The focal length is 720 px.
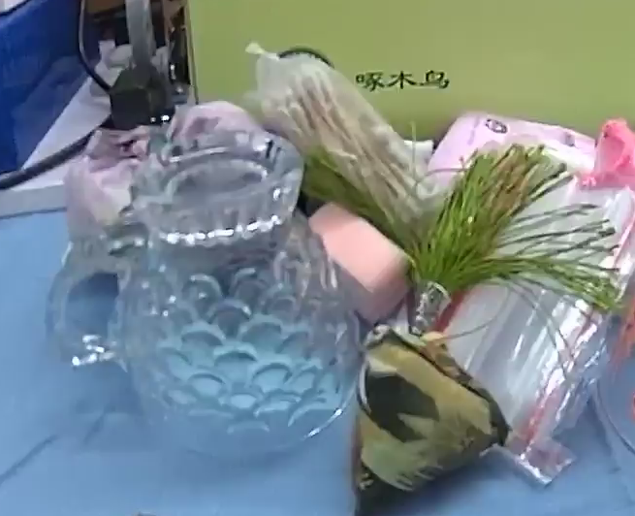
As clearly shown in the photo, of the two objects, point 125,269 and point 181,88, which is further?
point 181,88

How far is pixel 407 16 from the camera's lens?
330 millimetres

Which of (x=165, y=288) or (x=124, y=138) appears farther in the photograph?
(x=124, y=138)

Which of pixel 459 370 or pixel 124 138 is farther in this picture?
pixel 124 138

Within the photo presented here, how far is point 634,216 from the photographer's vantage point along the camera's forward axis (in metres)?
0.220

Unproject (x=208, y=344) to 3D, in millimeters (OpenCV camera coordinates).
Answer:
(-32, 25, 209)

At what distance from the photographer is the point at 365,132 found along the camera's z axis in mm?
260

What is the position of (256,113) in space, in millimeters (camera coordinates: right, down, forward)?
(-23, -53, 264)

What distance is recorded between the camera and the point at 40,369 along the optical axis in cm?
26.5

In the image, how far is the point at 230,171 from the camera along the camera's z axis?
0.217 metres

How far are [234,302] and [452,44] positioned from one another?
0.197 meters

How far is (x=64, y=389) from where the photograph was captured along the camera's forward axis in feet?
0.837

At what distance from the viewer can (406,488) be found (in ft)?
0.645

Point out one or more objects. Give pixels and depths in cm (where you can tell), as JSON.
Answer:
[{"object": "dark green patterned sachet", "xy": [421, 424], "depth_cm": 19.5}, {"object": "pink packet", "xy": [510, 132]}, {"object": "clear zip bag", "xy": [526, 347]}, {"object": "green tassel", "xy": [486, 230], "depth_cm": 24.2}, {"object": "scalloped glass jug", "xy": [235, 327]}, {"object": "pink sponge block", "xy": [364, 254], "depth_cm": 24.6}]

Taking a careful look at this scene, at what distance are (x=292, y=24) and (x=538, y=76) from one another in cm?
12.4

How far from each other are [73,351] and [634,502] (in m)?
0.190

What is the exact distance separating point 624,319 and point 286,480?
0.385 ft

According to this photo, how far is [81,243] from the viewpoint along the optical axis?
0.225 m
